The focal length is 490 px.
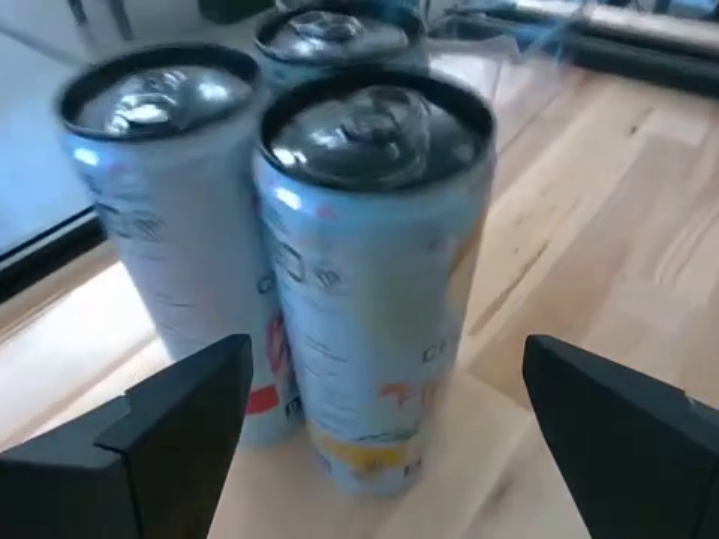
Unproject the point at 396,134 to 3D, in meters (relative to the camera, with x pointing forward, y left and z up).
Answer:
(0.106, -0.008, 0.029)

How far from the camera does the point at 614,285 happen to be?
0.922 feet

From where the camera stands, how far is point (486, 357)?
9.81 inches

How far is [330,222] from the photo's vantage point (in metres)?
0.099

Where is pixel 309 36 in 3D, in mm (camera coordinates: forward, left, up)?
(148, 15, 71)

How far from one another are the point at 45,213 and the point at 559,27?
1.889 meters

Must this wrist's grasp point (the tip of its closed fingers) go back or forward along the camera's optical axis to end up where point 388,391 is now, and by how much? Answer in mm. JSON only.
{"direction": "forward", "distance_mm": 29}

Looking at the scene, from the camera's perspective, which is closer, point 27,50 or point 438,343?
point 438,343

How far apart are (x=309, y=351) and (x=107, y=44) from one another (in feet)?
11.650

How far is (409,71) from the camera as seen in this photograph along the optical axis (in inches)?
4.76

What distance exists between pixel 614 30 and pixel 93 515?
23.84 inches

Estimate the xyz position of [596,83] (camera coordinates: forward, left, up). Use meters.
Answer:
(0.462, -0.225, 0.177)

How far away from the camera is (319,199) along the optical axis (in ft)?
0.317

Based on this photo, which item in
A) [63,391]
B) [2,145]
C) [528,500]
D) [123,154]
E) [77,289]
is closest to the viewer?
[123,154]

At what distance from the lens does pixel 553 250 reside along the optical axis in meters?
0.303

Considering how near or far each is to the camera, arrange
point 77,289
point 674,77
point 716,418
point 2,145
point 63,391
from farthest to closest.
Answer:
point 2,145, point 674,77, point 77,289, point 63,391, point 716,418

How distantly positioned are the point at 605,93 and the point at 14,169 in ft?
7.622

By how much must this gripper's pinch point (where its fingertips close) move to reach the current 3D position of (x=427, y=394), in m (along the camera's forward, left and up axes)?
(0.040, -0.013, -0.018)

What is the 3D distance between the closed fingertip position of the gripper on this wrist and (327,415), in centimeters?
6.0

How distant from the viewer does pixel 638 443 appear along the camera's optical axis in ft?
0.237

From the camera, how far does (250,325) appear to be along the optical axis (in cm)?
16.3

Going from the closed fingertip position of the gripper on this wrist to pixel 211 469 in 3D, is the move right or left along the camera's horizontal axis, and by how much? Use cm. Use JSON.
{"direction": "left", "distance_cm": 3.4}

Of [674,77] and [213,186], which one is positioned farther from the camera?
[674,77]

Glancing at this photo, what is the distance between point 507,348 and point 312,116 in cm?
18.1

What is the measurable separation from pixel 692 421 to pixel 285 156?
8.6 centimetres

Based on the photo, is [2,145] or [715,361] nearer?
[715,361]

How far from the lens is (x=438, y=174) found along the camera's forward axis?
9.5 cm
